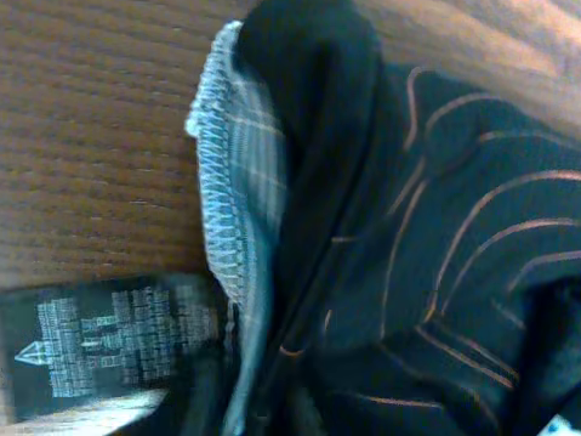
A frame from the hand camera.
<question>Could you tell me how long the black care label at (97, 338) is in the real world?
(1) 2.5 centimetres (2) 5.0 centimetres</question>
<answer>(2) 5.0 centimetres</answer>
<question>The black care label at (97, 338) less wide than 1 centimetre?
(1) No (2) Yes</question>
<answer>(1) No</answer>
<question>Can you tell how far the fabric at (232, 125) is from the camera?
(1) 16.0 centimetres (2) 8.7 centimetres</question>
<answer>(2) 8.7 centimetres</answer>
